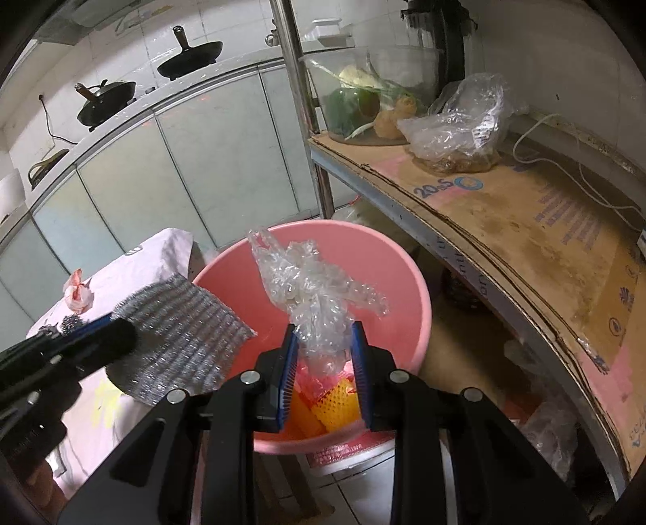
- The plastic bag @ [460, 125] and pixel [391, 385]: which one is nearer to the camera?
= pixel [391, 385]
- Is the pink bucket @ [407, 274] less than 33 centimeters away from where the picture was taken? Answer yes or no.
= Yes.
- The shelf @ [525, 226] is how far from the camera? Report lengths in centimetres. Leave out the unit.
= 15.3
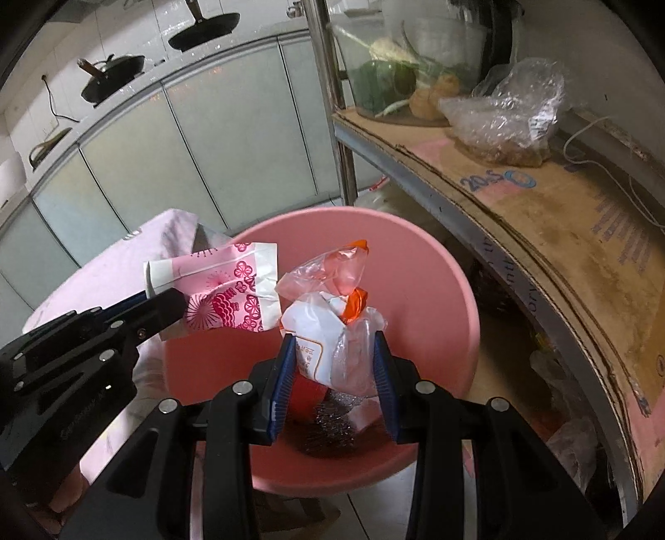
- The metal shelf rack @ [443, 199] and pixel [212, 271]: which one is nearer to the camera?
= pixel [212, 271]
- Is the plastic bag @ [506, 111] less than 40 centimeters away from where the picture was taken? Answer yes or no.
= Yes.
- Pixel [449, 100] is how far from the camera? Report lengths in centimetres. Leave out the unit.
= 19.7
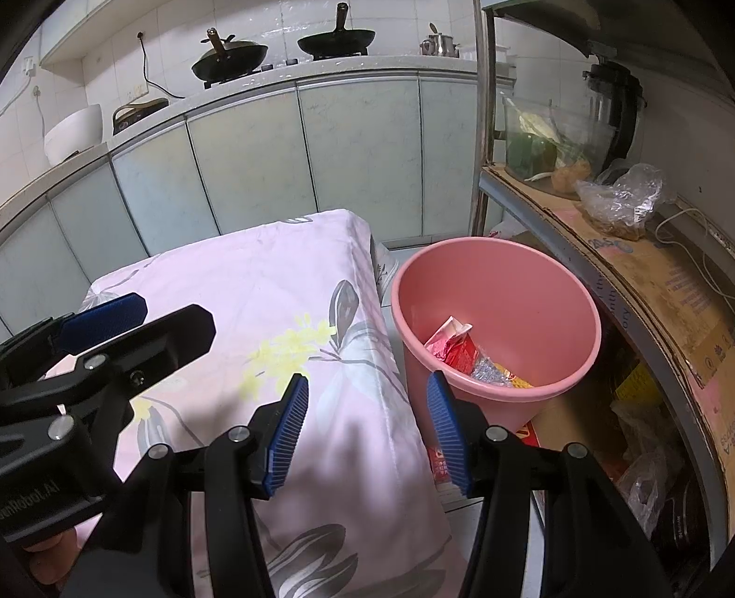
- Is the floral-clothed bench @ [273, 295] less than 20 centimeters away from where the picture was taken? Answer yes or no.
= No.
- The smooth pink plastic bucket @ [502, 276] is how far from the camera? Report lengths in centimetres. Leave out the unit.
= 34.4
